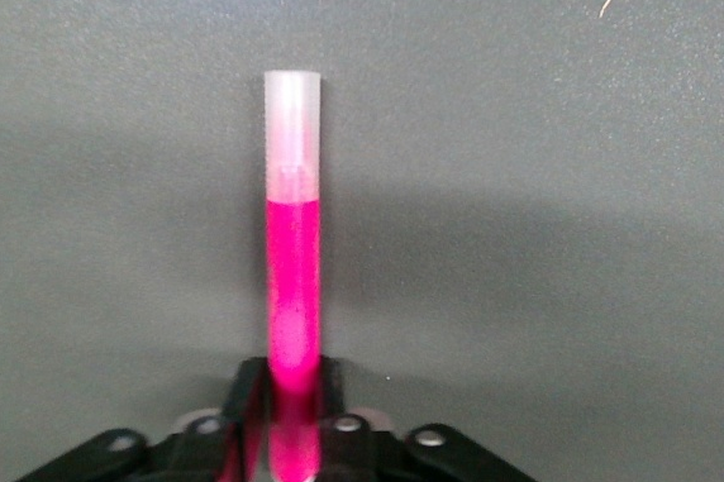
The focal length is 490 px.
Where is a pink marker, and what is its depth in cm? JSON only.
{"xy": [291, 91], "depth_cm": 13.0}
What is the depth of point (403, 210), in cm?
15.0
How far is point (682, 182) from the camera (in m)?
0.15
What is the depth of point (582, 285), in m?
0.15
